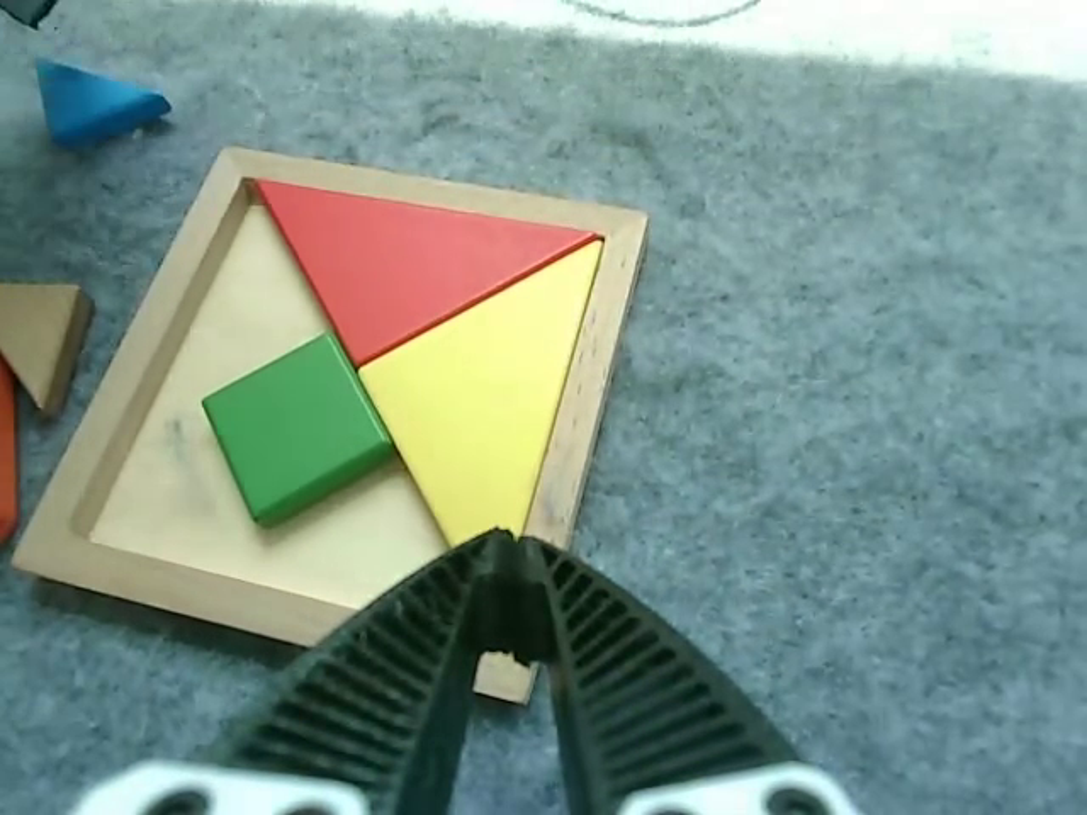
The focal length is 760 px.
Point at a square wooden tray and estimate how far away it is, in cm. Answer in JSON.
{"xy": [619, 306], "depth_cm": 18.3}
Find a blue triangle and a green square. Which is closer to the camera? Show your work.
Blue triangle: pixel (94, 104), depth ≈ 22.4 cm
Green square: pixel (296, 427), depth ≈ 17.5 cm
Comparison: 17.5 < 22.4
Closer to the camera: green square
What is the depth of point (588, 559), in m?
0.165
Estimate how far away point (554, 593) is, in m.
0.109
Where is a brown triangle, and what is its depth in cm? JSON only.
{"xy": [45, 335], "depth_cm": 19.3}
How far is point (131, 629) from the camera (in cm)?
16.9
